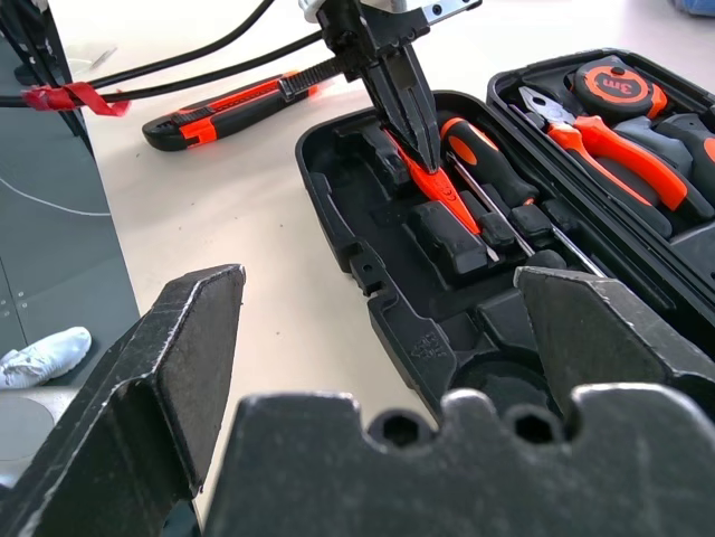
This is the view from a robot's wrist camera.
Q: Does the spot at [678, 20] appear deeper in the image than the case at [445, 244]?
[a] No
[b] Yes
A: [b]
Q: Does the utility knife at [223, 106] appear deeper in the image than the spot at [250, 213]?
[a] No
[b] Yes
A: [b]
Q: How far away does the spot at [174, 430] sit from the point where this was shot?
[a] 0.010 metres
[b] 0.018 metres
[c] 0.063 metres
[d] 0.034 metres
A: [c]
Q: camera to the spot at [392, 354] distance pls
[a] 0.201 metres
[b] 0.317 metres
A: [a]
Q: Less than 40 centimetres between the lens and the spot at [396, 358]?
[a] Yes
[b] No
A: [a]
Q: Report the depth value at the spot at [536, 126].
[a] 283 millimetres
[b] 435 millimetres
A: [a]
